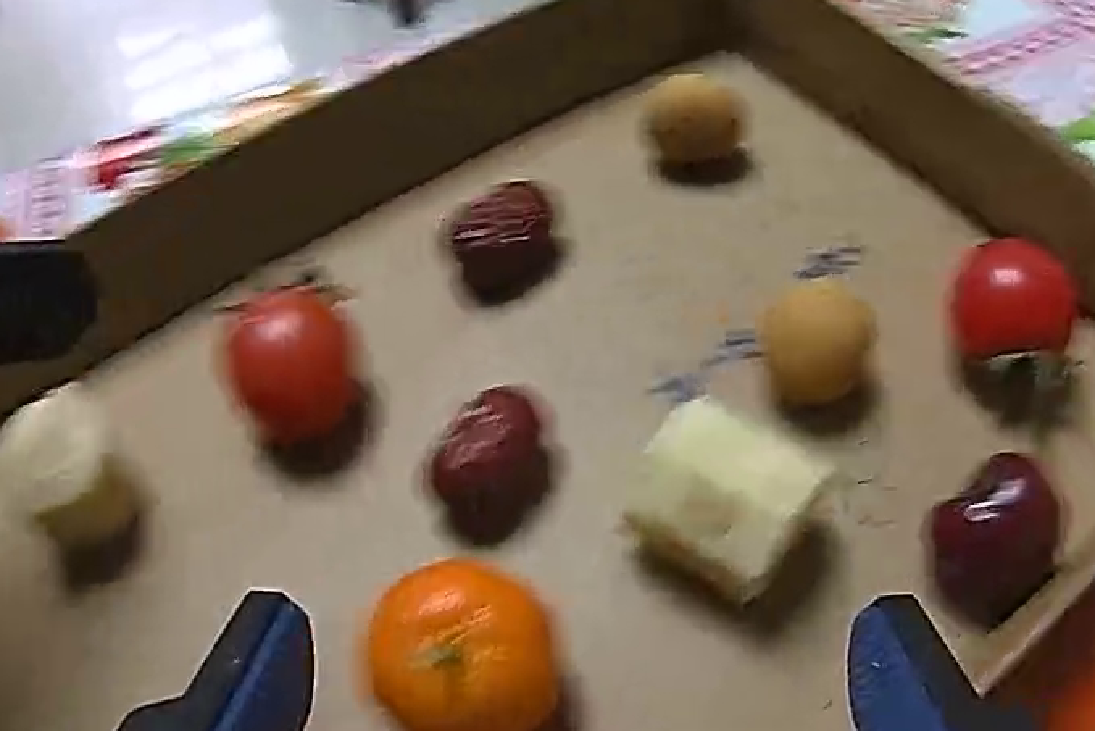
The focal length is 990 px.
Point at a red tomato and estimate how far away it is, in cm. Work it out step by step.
Position in the image: (292, 380)
Edges: (282, 290), (299, 441)
Apparent size = √((299 - 282)² + (441 - 290)²) = 152 px
True size ≈ 3.3 cm
Depth = focal length × true size / apparent size = 990 × 3.3 / 152 = 21.5 cm
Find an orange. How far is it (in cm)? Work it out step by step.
Position in the image: (463, 655)
Edges: (393, 718), (538, 597)
Apparent size = √((538 - 393)² + (718 - 597)²) = 189 px
True size ≈ 3.2 cm
Depth = focal length × true size / apparent size = 990 × 3.2 / 189 = 16.8 cm
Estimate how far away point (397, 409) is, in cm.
22.7
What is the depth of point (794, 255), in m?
0.247
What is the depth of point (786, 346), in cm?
21.0
